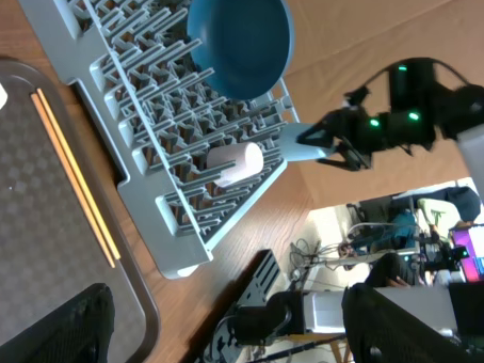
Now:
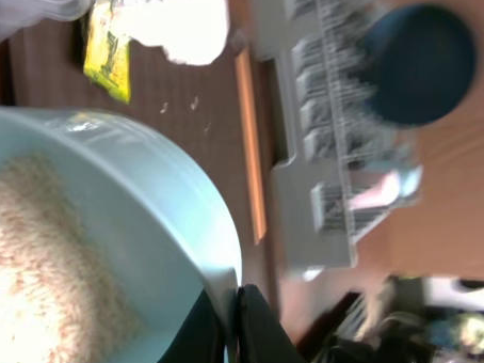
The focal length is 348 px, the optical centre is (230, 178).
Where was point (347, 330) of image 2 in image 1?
[251, 295]
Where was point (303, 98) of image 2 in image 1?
[117, 115]
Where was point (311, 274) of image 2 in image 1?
[187, 270]
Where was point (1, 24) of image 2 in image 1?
out of view
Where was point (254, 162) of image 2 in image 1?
[88, 192]
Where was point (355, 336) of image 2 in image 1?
[264, 294]
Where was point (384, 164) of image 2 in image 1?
[266, 122]
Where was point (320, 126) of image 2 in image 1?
[141, 139]
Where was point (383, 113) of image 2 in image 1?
[231, 86]
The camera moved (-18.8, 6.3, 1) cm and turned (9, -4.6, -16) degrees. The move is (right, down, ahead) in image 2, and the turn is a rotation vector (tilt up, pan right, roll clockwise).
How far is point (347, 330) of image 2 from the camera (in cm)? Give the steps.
Same point in image 1: (251, 295)
Lens distortion: small
Without the rotation = (251, 295) rotated by (-9, 4.6, 16) degrees = (238, 365)
Disparity in x = 238 - 347 = -109 px
Pixels from centre = 238 - 230 = 8 px
Depth = (focal length * move right - pixels from centre * move ahead) / disparity = (348 * (-18.8) - 8 * 1) / (-109) = (-6542.4 - 8) / (-109) = -6550.4 / (-109) = 60.1 cm
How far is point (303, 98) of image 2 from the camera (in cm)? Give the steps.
Same point in image 1: (117, 115)
Lens distortion: small
Without the rotation = (117, 115) rotated by (-9, 4.6, 16) degrees = (162, 147)
Disparity in x = 162 - 303 = -141 px
Pixels from centre = 162 - 230 = -68 px
Depth = (focal length * move right - pixels from centre * move ahead) / disparity = (348 * (-18.8) - (-68) * 1) / (-141) = (-6542.4 - (-68)) / (-141) = -6474.4 / (-141) = 45.9 cm
